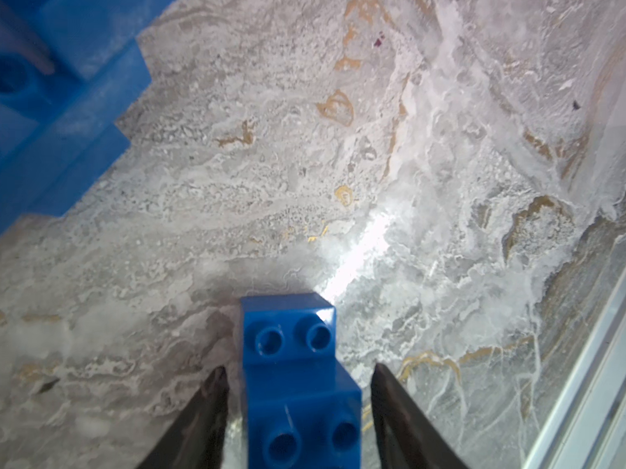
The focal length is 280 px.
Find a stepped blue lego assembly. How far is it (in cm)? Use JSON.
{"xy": [302, 391], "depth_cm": 7.5}
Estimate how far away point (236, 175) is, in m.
0.106
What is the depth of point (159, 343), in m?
0.099
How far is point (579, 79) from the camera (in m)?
0.157
